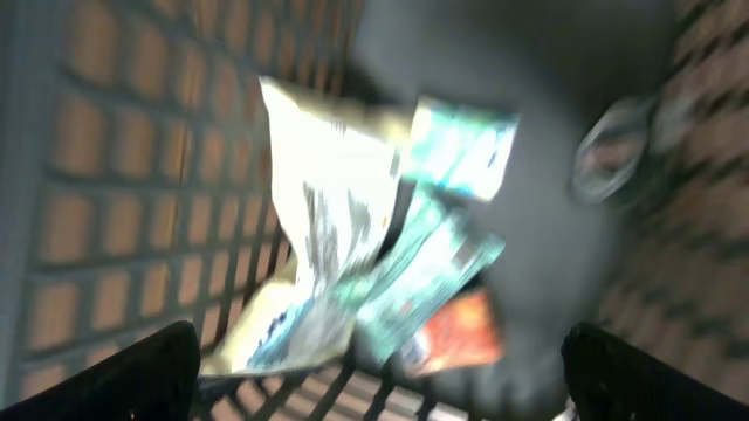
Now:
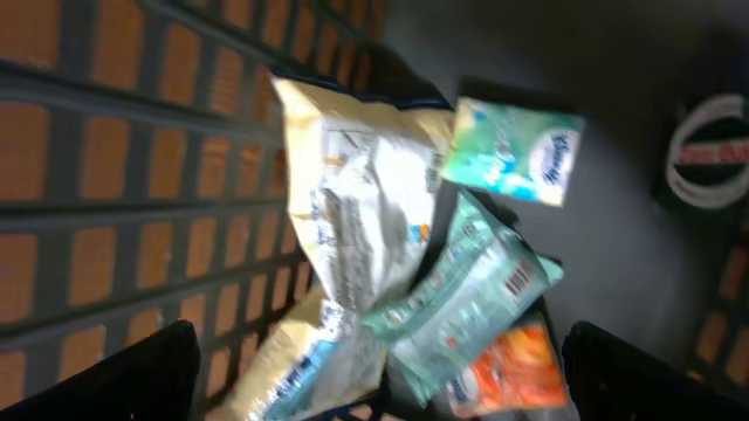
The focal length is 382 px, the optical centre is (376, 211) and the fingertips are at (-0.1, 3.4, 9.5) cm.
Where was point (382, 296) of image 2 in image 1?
[348, 269]
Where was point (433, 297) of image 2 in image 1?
[390, 271]
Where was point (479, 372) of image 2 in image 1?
[429, 335]
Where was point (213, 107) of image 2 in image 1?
[214, 110]
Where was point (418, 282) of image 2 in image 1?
[379, 259]
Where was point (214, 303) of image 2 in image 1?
[209, 267]
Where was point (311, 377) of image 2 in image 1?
[287, 330]
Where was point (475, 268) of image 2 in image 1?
[426, 249]
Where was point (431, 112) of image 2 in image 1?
[393, 116]
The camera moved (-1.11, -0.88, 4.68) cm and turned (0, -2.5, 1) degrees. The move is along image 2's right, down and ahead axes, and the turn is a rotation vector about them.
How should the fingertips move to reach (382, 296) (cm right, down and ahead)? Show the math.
In image 1: (348, 269)
Lens distortion: small
Without the rotation = (348, 269) rotated by (0, 2.5, -1) degrees = (366, 269)
Parallax in y = 269 - 296 = -27 px
Pixels from centre = 269 - 211 = 58 px
Depth = (focal length * move down - pixels from centre * move ahead) / parallax = (382 * (-0.88) - 58 * 4.68) / (-27) = (-336.16 - 271.44) / (-27) = -607.6 / (-27) = 22.5 cm
Right of the camera = (x - centre x) * depth / focal length = (382 - 376) * 22.5 / 382 = 0.4 cm
Down from the camera = (y - centre y) * depth / focal length = (296 - 211) * 22.5 / 382 = 5.0 cm
From the fingertips = (right, down, depth) - fingertips = (0.4, 5.0, 22.5) - (-0.1, 3.4, 9.5) = (0.5, 1.6, 13.0) cm
Between the fingers? no
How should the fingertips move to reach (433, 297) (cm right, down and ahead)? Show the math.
In image 1: (390, 271)
Lens distortion: small
Without the rotation = (390, 271) rotated by (0, 2.5, -1) degrees = (408, 271)
Parallax in y = 271 - 297 = -26 px
Pixels from centre = 271 - 211 = 60 px
Depth = (focal length * move down - pixels from centre * move ahead) / parallax = (382 * (-0.88) - 60 * 4.68) / (-26) = (-336.16 - 280.8) / (-26) = -616.96 / (-26) = 23.7 cm
Right of the camera = (x - centre x) * depth / focal length = (433 - 376) * 23.7 / 382 = 3.5 cm
Down from the camera = (y - centre y) * depth / focal length = (297 - 211) * 23.7 / 382 = 5.3 cm
From the fingertips = (right, down, depth) - fingertips = (3.5, 5.3, 23.7) - (-0.1, 3.4, 9.5) = (3.6, 1.9, 14.2) cm
Between the fingers? no
